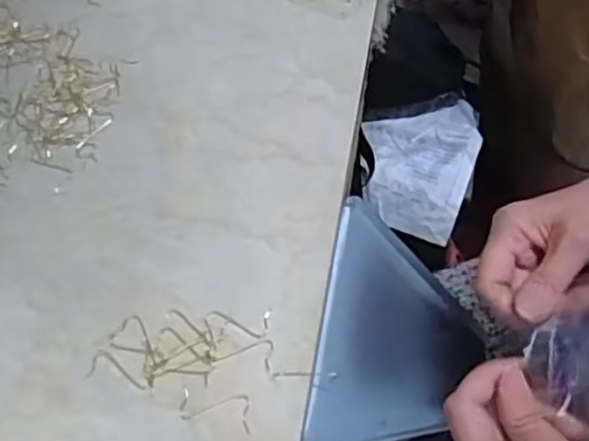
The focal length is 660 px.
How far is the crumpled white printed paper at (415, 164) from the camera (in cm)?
72.2
